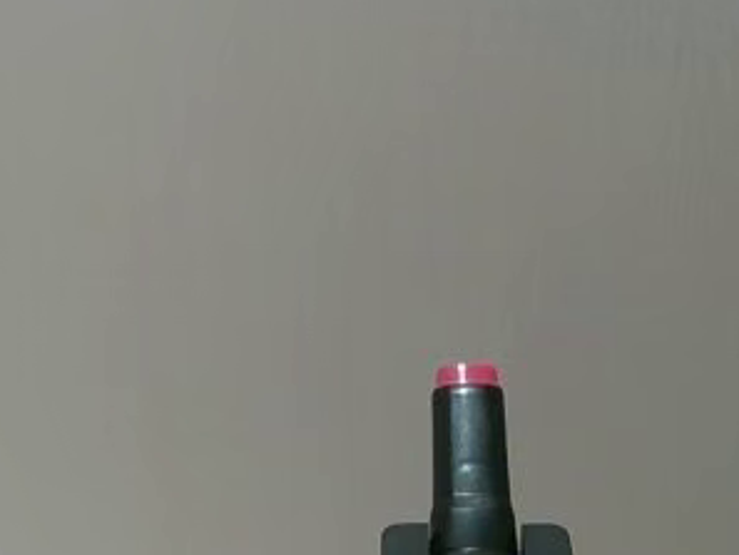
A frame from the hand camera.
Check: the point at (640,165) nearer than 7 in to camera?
No.
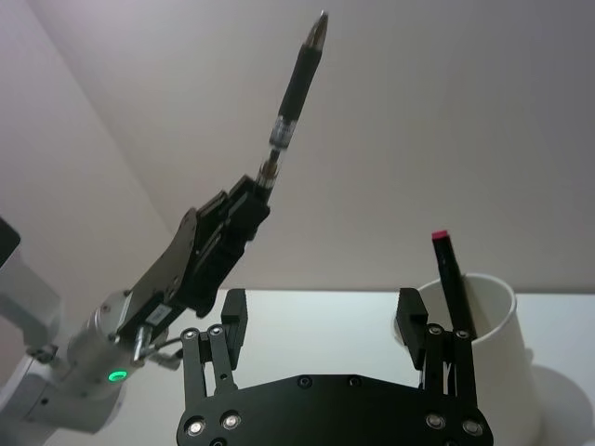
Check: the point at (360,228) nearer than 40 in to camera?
Yes.
